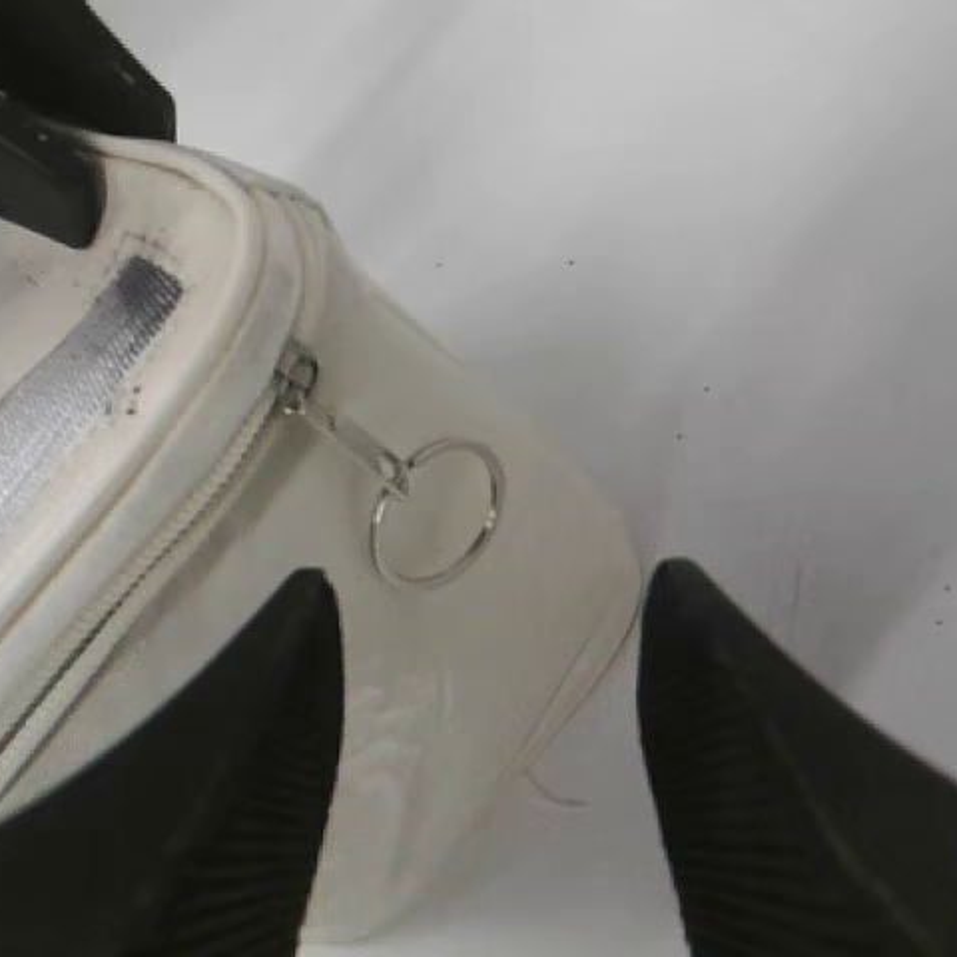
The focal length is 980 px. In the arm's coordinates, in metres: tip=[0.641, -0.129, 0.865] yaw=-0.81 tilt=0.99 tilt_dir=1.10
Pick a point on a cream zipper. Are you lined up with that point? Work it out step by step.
Cream zipper: at (158, 549)
Where the gripper would land if lowered straight down: (744, 789)
Error right in the image ≈ -0.041 m
Error up in the image ≈ 0.015 m
Image right, in the arm's axes = (cos(yaw), sin(yaw)) = (cos(-0.81), sin(-0.81)) = (0.689, -0.724)
Image up, in the arm's axes = (-sin(yaw), cos(yaw)) = (0.724, 0.689)
Move = error right * image right + error up * image up = -0.041 * (0.689, -0.724) + 0.015 * (0.724, 0.689) = (-0.017, 0.040) m
Target = tip + move = (0.641, -0.129) + (-0.017, 0.040) = (0.624, -0.089) m
Length of the move = sqrt((-0.017)^2 + 0.040^2) = 0.043 m
Lined up (within 0.02 m)? 0.043 >= 0.02, so no
